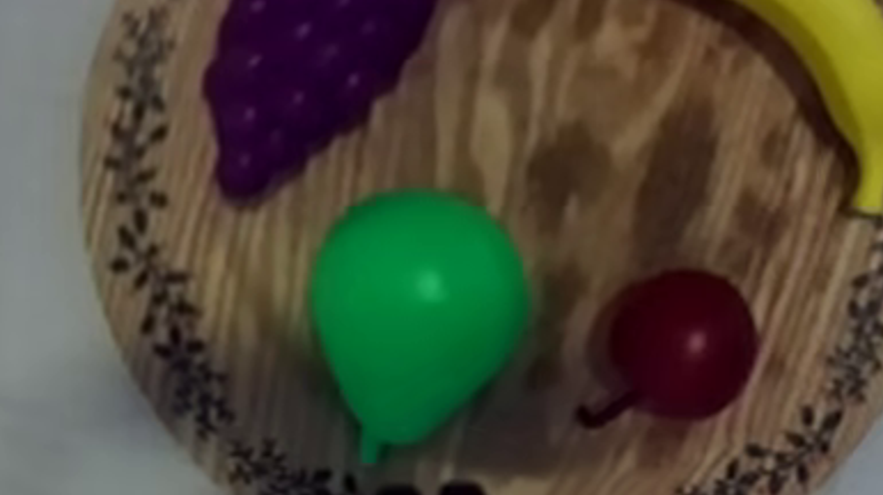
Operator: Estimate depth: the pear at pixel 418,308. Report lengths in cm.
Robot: 26.3 centimetres
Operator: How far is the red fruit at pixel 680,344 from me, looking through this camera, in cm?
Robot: 27.6 centimetres
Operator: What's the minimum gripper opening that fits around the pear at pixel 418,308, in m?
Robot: 0.068 metres
